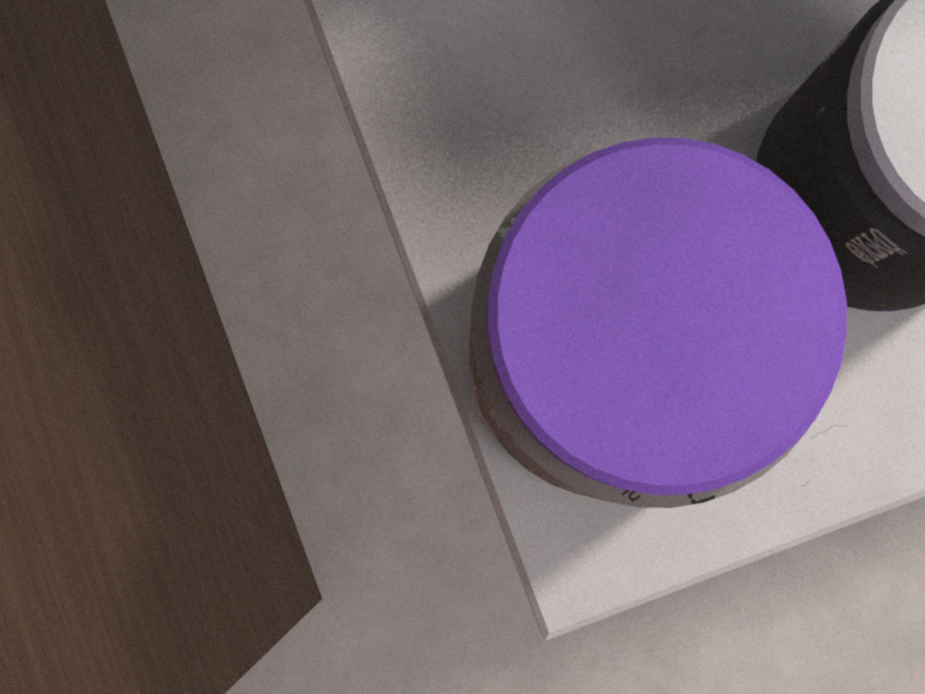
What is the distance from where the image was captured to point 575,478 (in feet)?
1.02

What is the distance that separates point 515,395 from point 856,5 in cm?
19.9

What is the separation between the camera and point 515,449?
0.34 m

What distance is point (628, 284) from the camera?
296mm

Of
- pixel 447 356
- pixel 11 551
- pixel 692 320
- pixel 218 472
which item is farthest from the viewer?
pixel 218 472

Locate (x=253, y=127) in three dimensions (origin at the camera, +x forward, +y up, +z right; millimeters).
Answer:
(1250, 194, -185)

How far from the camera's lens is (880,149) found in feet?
1.01

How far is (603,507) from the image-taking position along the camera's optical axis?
16.07 inches

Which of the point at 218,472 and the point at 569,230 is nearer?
the point at 569,230

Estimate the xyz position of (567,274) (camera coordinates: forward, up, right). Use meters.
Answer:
(0.296, 0.015, 0.022)

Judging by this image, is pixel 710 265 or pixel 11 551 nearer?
pixel 710 265

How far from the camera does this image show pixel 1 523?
1.560 feet

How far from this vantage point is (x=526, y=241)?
0.30m

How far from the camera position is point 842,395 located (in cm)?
41.1

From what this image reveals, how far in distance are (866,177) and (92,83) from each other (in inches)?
31.21

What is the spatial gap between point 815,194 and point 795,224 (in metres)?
0.06

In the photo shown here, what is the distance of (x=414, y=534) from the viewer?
4.004 feet

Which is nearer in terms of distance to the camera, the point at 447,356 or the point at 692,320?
the point at 692,320

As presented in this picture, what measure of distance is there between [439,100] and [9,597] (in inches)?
8.33

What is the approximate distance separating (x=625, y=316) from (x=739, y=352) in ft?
0.08

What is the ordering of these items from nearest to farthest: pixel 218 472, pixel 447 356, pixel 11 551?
pixel 447 356 < pixel 11 551 < pixel 218 472

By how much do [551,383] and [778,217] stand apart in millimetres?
59

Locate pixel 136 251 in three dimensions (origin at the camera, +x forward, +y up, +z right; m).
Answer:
(0.934, 0.063, -0.216)
